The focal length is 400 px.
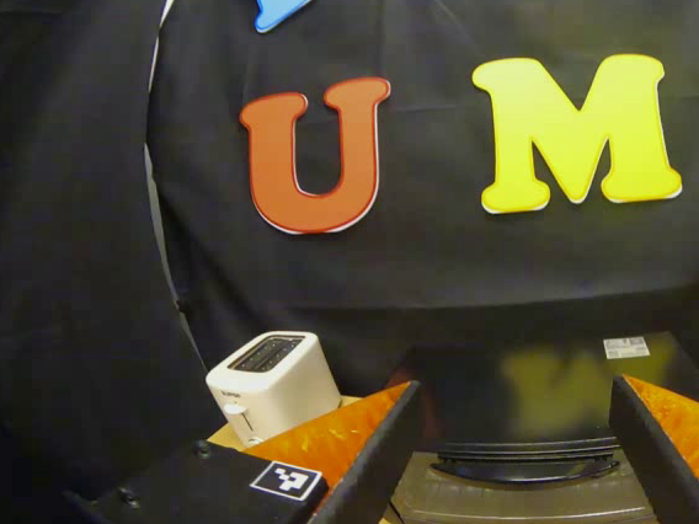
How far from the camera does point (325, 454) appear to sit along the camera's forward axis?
103 millimetres

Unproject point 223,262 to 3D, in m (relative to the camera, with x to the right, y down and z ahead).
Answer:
(-0.266, 0.008, 0.788)

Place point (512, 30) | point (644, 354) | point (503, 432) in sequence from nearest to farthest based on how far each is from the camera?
point (503, 432) < point (644, 354) < point (512, 30)

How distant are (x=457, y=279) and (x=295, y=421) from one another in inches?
14.04

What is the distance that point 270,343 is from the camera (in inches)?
24.58

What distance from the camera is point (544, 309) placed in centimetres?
55.7

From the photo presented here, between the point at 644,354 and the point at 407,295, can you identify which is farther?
the point at 407,295

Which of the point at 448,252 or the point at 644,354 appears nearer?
the point at 644,354

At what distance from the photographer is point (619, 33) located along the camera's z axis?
428mm

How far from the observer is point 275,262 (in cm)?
74.0

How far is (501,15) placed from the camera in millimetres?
515

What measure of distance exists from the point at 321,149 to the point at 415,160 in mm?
174

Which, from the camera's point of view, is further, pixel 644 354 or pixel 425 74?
pixel 425 74

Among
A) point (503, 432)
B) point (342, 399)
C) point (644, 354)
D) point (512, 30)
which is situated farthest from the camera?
point (342, 399)

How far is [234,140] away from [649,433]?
795 millimetres

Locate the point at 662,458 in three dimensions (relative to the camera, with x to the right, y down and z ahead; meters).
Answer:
(0.071, 0.064, 0.067)

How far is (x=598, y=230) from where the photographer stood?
50.6 cm

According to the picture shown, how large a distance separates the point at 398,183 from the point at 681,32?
22.95 inches

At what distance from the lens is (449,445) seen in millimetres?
262

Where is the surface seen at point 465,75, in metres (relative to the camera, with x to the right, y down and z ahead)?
(0.168, -0.346, 0.557)

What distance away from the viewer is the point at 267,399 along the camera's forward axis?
0.483m

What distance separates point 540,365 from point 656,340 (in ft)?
0.443

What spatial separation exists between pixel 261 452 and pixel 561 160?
588mm
